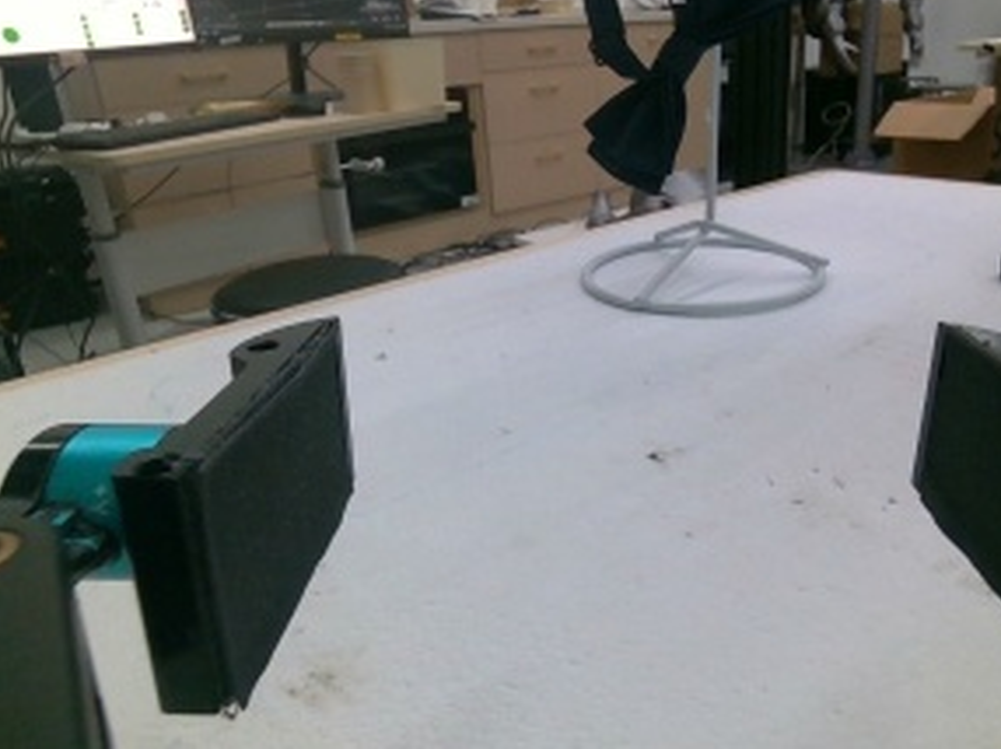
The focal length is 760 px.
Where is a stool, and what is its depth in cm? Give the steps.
Pixel: (299, 281)
Edges: (212, 303), (382, 259)
Span in the image = √((382 − 212)² + (303 − 259)²) = 176 px
True span ≈ 28.7 cm
Depth = focal length × true span ÷ span in the image = 760 × 28.7 ÷ 176 = 123.9 cm
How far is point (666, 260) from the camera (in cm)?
47.0
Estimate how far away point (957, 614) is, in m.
0.178
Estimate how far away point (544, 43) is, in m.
2.988
